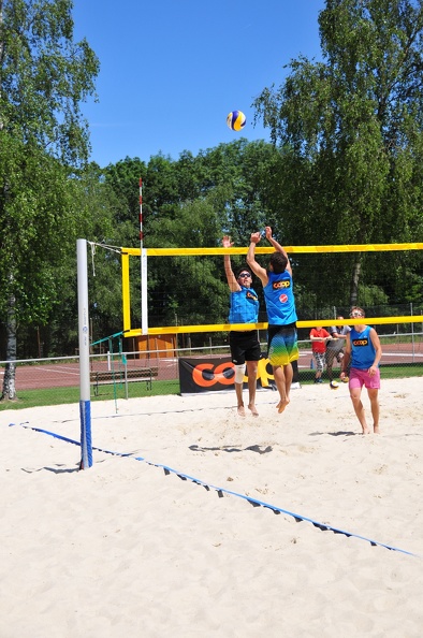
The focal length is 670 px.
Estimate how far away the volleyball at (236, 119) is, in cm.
812.5
